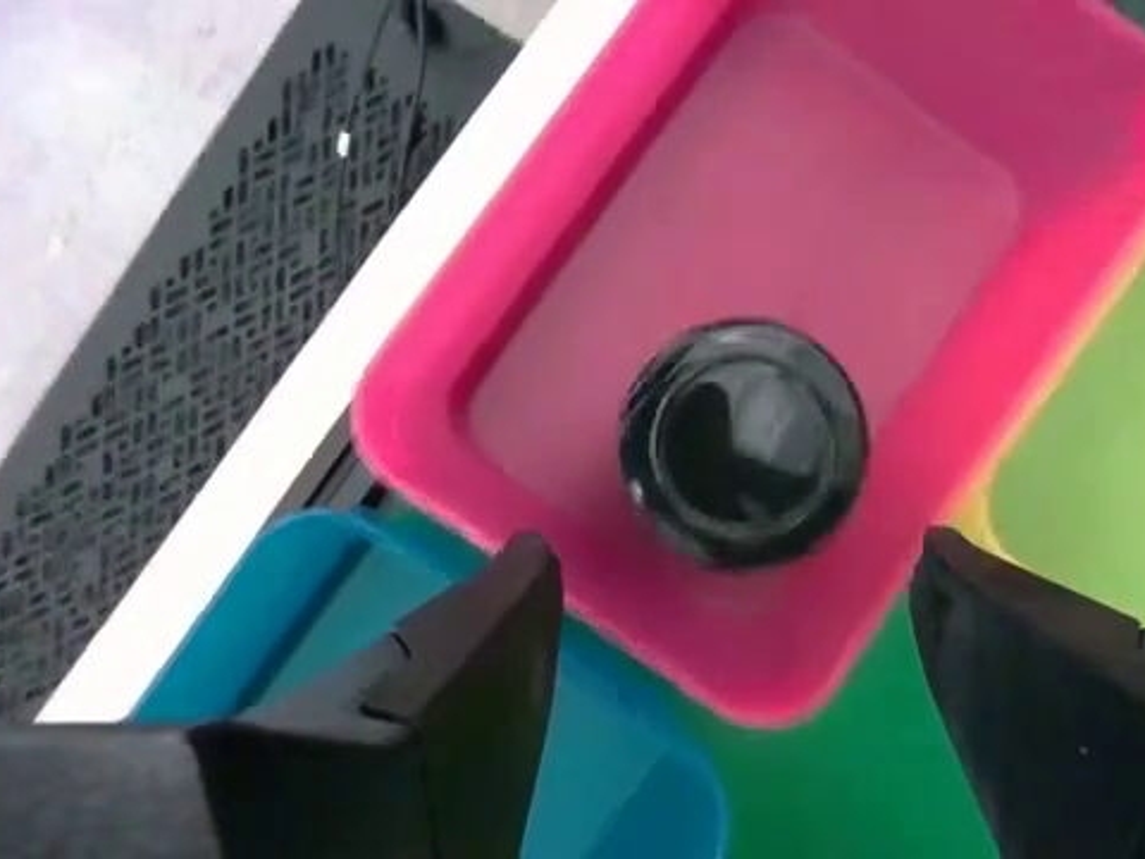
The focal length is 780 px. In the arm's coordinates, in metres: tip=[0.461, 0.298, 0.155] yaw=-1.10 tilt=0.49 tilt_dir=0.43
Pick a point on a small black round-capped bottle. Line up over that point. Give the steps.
Small black round-capped bottle: at (745, 447)
Where the gripper would land: (718, 566)
Error right in the image: about 0.005 m
Error up in the image: about 0.020 m
Image right, in the arm's axes = (cos(yaw), sin(yaw)) = (cos(-1.10), sin(-1.10)) = (0.454, -0.891)
Image up, in the arm's axes = (-sin(yaw), cos(yaw)) = (0.891, 0.454)
Move = error right * image right + error up * image up = 0.005 * (0.454, -0.891) + 0.020 * (0.891, 0.454) = (0.020, 0.005) m
Goal = tip + move = (0.461, 0.298) + (0.020, 0.005) = (0.481, 0.303) m
Length of the move = sqrt(0.020^2 + 0.005^2) = 0.021 m
Lined up before the move (within 0.02 m)? 0.021 >= 0.02, so no
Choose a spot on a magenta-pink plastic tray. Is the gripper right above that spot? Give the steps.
Magenta-pink plastic tray: at (518, 385)
Where the gripper would land: (718, 566)
Error right in the image: about -0.052 m
Error up in the image: about 0.052 m
Image right, in the arm's axes = (cos(yaw), sin(yaw)) = (cos(-1.10), sin(-1.10)) = (0.454, -0.891)
Image up, in the arm's axes = (-sin(yaw), cos(yaw)) = (0.891, 0.454)
Move = error right * image right + error up * image up = -0.052 * (0.454, -0.891) + 0.052 * (0.891, 0.454) = (0.023, 0.070) m
Goal = tip + move = (0.461, 0.298) + (0.023, 0.070) = (0.484, 0.368) m
Length of the move = sqrt(0.023^2 + 0.070^2) = 0.074 m
Lined up (within 0.02 m)? 0.074 >= 0.02, so no
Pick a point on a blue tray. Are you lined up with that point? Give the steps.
Blue tray: at (287, 626)
Where the gripper would land: (718, 566)
Error right in the image: about -0.118 m
Error up in the image: about -0.020 m
Image right, in the arm's axes = (cos(yaw), sin(yaw)) = (cos(-1.10), sin(-1.10)) = (0.454, -0.891)
Image up, in the arm's axes = (-sin(yaw), cos(yaw)) = (0.891, 0.454)
Move = error right * image right + error up * image up = -0.118 * (0.454, -0.891) + (-0.020) * (0.891, 0.454) = (-0.071, 0.096) m
Goal = tip + move = (0.461, 0.298) + (-0.071, 0.096) = (0.390, 0.394) m
Length of the move = sqrt((-0.071)^2 + 0.096^2) = 0.119 m
Lined up (within 0.02 m)? 0.119 >= 0.02, so no
